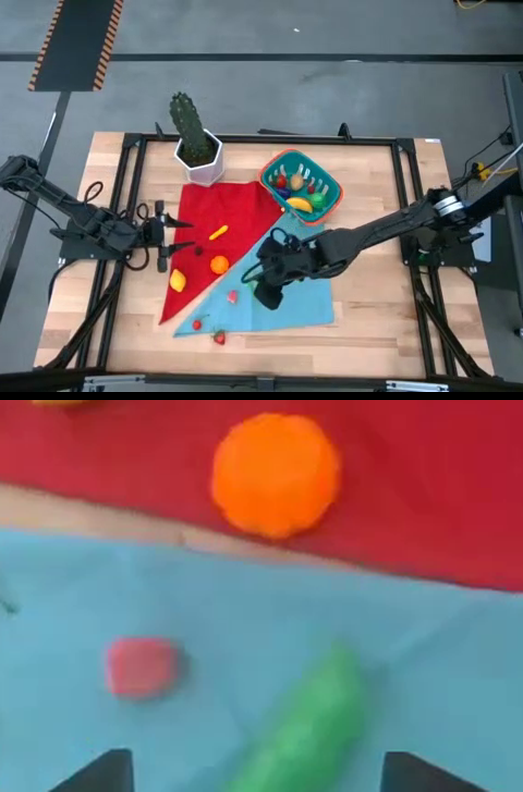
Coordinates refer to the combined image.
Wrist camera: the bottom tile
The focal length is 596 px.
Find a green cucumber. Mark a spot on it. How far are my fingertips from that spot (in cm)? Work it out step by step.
Where the fingertips would meet: at (269, 783), depth ≈ 10.9 cm
Green cucumber: at (297, 752), depth ≈ 22.0 cm
Ahead = object depth - fingertip depth = 22.0 - 10.9 = 11.1 cm
Right of the fingertips ≈ 2.1 cm
Down from the fingertips ≈ 0.8 cm
Distance = √(ahead² + right² + down²) = √(11.1² + 2.1² + 0.8²) = 11.3 cm
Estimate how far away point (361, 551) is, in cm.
24.9
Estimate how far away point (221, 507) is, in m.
0.253
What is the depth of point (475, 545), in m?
0.237
